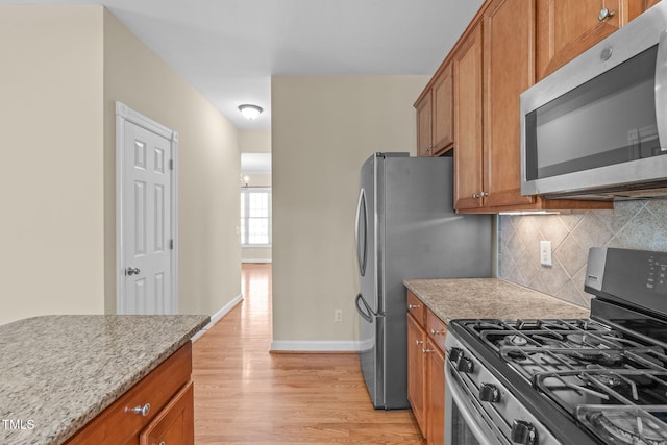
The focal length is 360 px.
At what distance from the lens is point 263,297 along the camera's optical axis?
5863 millimetres

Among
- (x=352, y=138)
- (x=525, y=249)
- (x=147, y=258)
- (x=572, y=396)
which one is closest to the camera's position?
(x=572, y=396)

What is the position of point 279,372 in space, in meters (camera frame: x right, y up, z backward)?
(-0.44, -1.24, -2.99)

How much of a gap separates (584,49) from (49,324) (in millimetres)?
2047

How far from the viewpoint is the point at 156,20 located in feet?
8.34

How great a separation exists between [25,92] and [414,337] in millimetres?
2905

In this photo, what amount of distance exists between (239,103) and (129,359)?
376cm

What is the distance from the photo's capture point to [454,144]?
2.22 m

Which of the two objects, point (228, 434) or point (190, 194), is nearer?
point (228, 434)

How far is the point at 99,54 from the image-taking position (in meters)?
2.37

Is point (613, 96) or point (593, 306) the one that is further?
point (593, 306)

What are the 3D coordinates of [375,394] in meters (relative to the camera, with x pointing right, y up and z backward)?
(0.27, -1.12, -2.36)

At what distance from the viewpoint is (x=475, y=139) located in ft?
6.27

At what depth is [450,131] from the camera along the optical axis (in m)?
2.29

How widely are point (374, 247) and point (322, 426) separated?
1144 millimetres

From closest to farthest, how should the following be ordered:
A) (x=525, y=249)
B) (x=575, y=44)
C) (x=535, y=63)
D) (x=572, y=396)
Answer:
(x=572, y=396) → (x=575, y=44) → (x=535, y=63) → (x=525, y=249)

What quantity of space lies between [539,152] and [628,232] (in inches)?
19.3

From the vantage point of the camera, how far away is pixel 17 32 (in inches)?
92.6

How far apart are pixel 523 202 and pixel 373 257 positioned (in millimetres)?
1073

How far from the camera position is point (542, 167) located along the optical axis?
1.25 metres

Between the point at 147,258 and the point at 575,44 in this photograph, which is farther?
the point at 147,258

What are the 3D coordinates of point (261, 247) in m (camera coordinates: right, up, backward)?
(-2.06, -0.71, -10.27)

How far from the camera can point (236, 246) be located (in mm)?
5340
